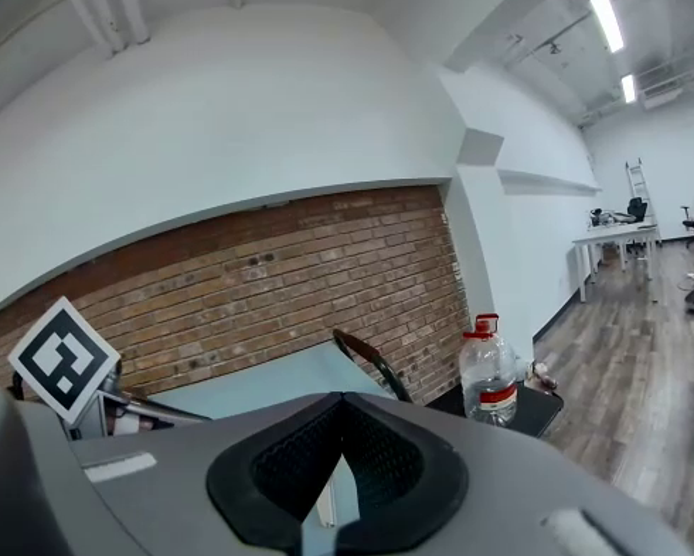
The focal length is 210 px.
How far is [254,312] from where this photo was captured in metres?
0.86

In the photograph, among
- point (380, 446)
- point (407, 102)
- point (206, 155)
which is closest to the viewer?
point (380, 446)

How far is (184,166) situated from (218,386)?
0.88 meters

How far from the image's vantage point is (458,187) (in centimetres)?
110.5

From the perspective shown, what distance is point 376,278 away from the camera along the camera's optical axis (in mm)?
1051

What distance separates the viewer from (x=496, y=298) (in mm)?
1084

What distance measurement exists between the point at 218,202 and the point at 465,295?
139.7 cm

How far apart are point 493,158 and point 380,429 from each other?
5.398 feet

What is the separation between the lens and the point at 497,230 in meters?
1.13

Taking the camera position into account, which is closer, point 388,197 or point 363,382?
point 363,382

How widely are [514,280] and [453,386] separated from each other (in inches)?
30.36

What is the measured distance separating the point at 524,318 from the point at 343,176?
1405 mm

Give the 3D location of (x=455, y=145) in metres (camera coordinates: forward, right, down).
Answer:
(1.016, 0.597, -0.738)

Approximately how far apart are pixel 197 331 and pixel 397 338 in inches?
37.01

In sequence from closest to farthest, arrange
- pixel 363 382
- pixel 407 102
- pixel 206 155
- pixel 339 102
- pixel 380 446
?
pixel 380 446 < pixel 363 382 < pixel 206 155 < pixel 339 102 < pixel 407 102

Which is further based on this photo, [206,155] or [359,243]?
[359,243]

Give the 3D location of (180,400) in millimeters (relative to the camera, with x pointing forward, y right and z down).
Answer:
(603, -624, 452)

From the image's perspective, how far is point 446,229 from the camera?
123.9cm

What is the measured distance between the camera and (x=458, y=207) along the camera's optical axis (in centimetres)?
114.4

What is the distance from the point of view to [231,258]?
844 mm

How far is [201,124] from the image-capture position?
0.71 m

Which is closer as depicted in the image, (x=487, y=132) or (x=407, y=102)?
(x=487, y=132)

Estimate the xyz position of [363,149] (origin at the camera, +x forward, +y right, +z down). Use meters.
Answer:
(0.937, 0.078, -0.609)
